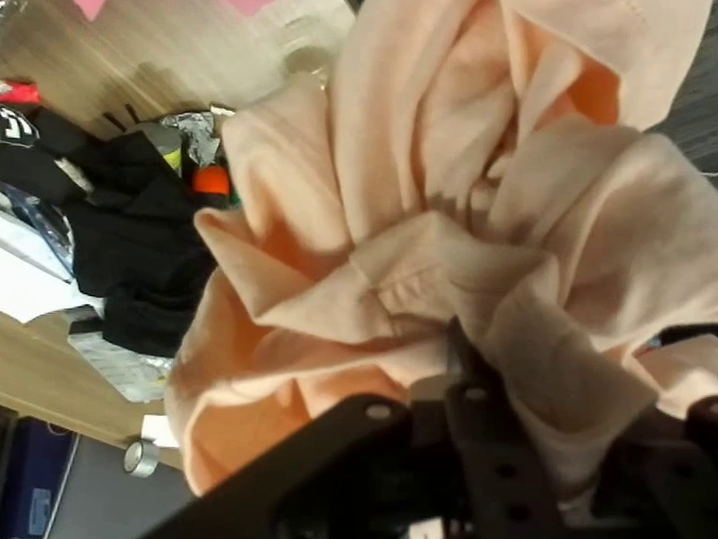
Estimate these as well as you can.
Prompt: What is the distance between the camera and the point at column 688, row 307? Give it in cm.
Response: Close to 15 centimeters.

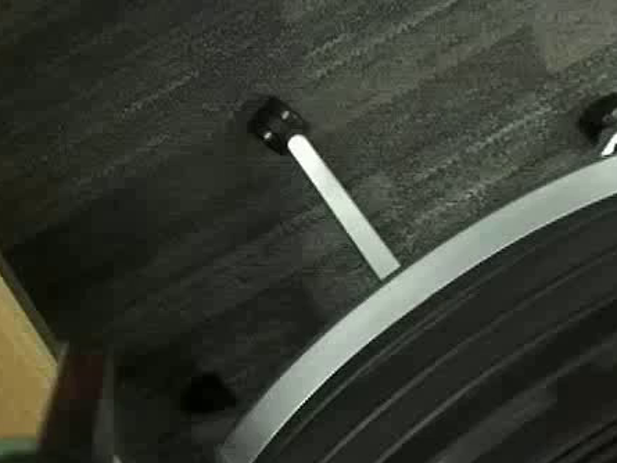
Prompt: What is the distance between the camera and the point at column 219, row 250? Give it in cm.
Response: Close to 137 centimeters.

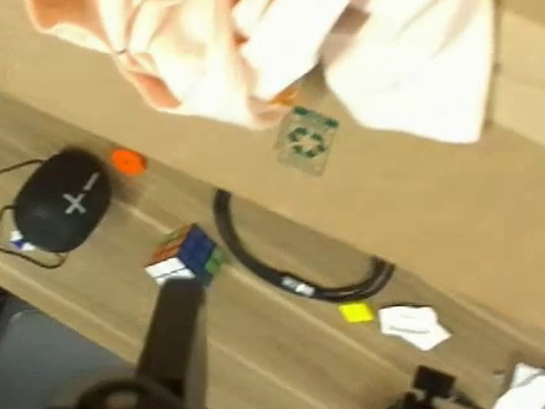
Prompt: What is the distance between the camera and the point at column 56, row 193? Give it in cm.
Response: Close to 105 centimeters.

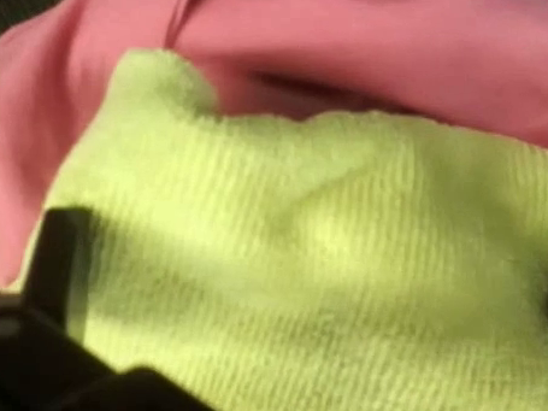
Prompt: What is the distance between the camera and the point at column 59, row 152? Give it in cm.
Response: Close to 19 centimeters.

